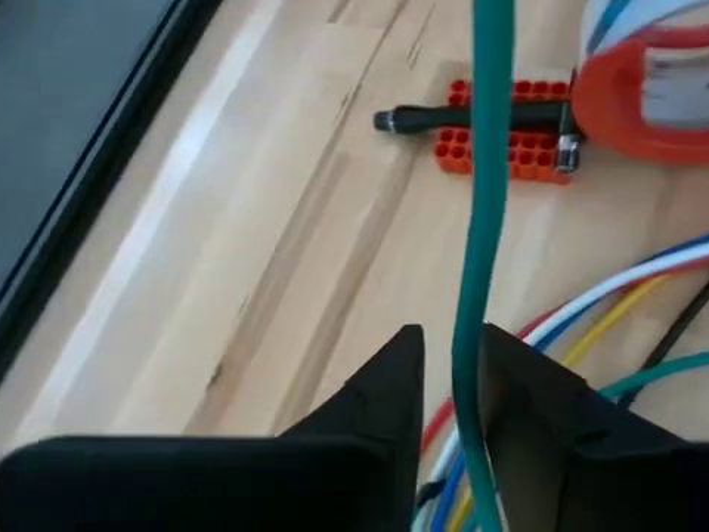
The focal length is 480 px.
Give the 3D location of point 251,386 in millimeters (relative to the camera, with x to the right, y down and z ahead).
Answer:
(-50, 60, 242)

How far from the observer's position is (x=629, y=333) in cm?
18.2

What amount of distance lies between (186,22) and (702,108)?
0.322 meters

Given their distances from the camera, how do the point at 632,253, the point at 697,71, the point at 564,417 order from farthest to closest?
the point at 632,253, the point at 697,71, the point at 564,417

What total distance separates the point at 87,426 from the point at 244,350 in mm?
103

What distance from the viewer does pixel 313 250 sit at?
0.254 metres

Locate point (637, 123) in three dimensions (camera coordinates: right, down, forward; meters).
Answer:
(0.109, -0.055, 0.175)

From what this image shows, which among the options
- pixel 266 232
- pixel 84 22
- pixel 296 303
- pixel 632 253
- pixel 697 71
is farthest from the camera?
pixel 84 22

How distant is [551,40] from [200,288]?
0.231 metres

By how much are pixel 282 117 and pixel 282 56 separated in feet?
0.156

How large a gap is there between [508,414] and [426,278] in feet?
0.492

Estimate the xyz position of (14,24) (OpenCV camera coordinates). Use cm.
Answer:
(-147.9, -105.5, 222.4)

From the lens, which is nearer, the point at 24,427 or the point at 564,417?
the point at 564,417

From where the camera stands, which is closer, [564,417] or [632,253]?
[564,417]

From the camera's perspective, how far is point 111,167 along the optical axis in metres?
0.330

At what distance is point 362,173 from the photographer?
0.258m

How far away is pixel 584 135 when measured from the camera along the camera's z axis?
0.193 meters

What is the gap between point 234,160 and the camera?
298 millimetres

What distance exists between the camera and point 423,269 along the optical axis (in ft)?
0.742

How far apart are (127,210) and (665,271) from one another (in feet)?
1.000

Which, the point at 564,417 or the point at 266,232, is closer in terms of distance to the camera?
the point at 564,417

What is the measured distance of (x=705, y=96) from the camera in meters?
0.167

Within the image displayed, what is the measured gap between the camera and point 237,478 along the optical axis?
0.035 m
